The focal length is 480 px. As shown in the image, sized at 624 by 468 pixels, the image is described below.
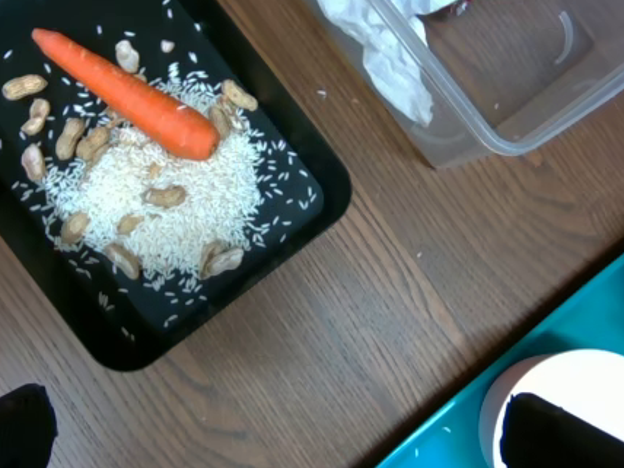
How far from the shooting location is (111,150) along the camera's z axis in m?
0.300

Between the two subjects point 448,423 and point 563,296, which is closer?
point 448,423

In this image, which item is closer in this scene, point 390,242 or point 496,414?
point 496,414

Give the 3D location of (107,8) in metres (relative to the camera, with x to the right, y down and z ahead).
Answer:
(-0.139, -0.153, 0.314)

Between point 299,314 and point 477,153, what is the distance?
149mm

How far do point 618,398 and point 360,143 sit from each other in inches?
9.36

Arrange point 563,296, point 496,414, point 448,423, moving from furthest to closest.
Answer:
point 563,296 → point 448,423 → point 496,414

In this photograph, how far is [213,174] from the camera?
0.309m

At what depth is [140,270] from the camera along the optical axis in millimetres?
302

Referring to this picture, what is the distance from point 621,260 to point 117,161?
34.7cm

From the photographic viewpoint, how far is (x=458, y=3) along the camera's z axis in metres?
0.350

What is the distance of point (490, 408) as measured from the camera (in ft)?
1.003

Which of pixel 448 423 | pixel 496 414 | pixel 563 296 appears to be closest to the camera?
pixel 496 414

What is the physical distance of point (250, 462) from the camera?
30.8 centimetres

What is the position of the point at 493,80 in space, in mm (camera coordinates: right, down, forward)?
(130, -110, 352)

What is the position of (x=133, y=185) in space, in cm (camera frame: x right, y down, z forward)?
(-11.6, -3.1, 30.0)

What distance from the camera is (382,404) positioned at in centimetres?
32.3

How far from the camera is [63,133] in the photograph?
29.8 centimetres

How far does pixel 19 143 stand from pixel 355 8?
0.235 m

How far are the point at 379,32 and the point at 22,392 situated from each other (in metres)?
0.294

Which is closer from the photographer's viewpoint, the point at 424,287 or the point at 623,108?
the point at 424,287

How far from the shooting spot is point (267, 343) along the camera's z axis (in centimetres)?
31.6

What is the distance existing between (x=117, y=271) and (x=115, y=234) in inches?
0.98
